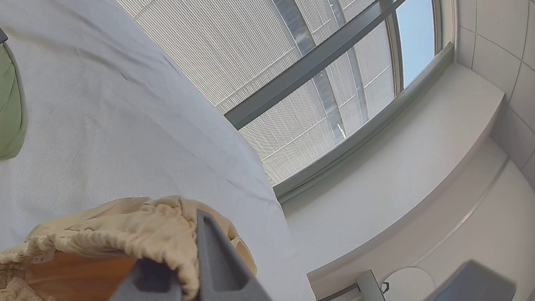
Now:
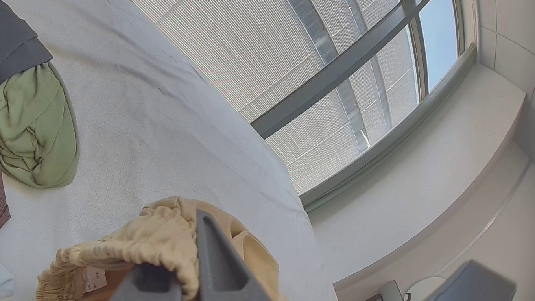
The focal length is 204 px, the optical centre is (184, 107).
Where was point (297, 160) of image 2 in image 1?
[272, 151]
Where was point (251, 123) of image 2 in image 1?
[225, 114]
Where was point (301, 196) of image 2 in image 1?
[275, 187]
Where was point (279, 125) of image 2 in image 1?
[252, 115]
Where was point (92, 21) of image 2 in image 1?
[56, 7]
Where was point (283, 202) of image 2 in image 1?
[253, 191]
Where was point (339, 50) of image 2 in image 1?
[317, 45]
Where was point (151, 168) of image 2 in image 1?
[102, 148]
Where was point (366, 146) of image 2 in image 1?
[341, 139]
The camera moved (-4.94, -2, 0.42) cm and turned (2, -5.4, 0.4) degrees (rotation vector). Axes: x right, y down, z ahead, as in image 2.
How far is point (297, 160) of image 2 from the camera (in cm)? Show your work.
Same point in image 1: (272, 151)
Lens distortion: too large to triangulate
Depth by eye ~ 161.0 cm
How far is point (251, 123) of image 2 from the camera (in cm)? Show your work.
Same point in image 1: (225, 114)
Lens distortion: small
Corrected for the turn = (225, 114) rotated by (-2, 5.4, -0.4) degrees = (246, 121)
Shift in x = 246 - 251 = -5 px, too small to triangulate
Depth by eye ~ 152.2 cm
